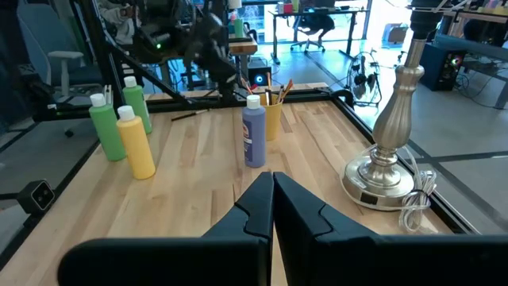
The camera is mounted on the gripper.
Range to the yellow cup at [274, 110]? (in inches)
Around 25.2 inches

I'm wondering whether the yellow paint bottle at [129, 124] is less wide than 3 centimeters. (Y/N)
N

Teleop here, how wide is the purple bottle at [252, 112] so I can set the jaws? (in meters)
Around 0.046 meters

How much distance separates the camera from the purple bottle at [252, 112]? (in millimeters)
Around 527 millimeters

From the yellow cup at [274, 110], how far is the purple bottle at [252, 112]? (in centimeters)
Around 12.7 centimeters

